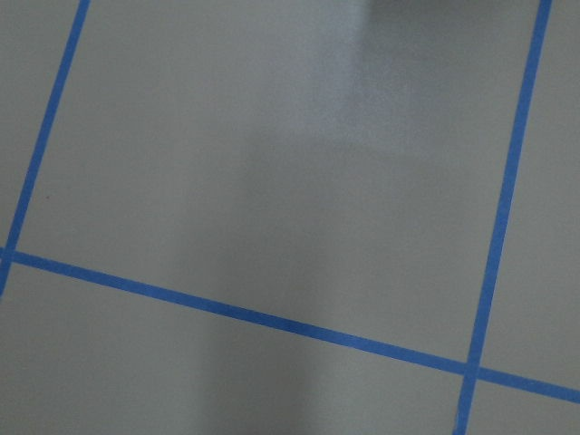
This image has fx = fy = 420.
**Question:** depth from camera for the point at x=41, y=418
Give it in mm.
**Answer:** The camera is 345 millimetres from the point at x=41, y=418.

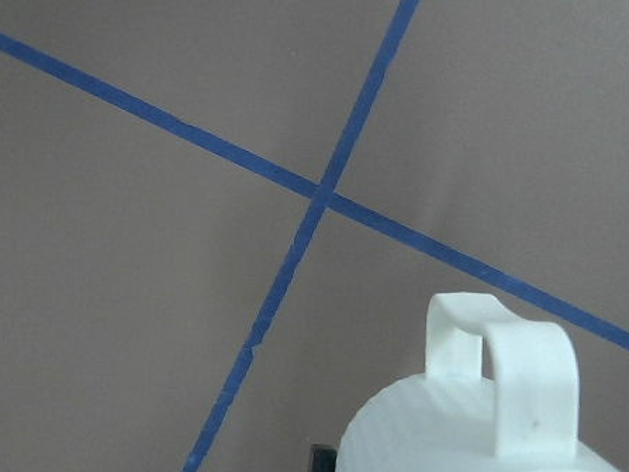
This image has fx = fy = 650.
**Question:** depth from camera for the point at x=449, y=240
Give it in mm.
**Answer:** The camera is 396 millimetres from the point at x=449, y=240.

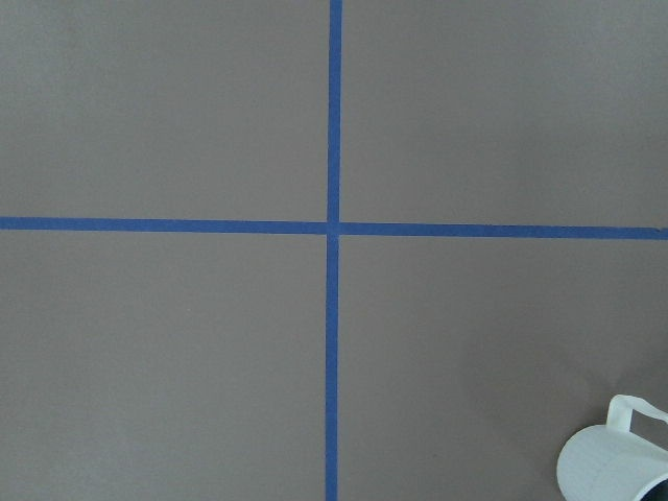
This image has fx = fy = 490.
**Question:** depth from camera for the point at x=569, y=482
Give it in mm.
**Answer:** The camera is 364 millimetres from the point at x=569, y=482.

